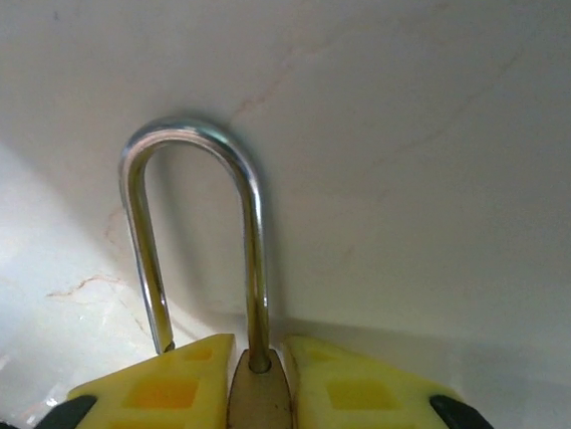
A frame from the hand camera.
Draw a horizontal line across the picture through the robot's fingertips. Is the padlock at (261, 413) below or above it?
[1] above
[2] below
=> 2
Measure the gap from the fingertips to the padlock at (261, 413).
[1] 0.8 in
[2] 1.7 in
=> 1
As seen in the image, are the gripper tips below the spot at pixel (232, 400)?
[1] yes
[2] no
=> 2
